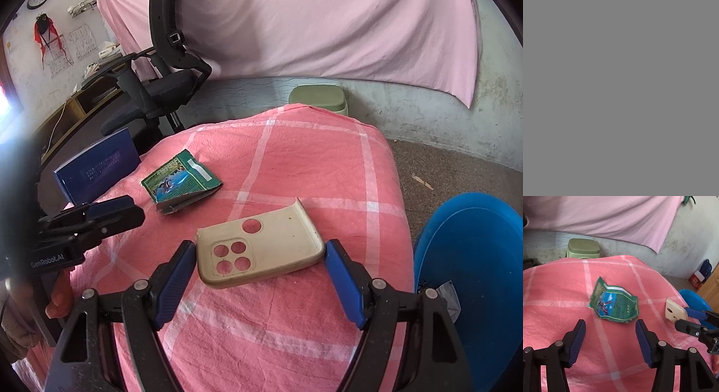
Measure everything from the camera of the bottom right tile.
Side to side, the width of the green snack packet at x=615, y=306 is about 3 inches.
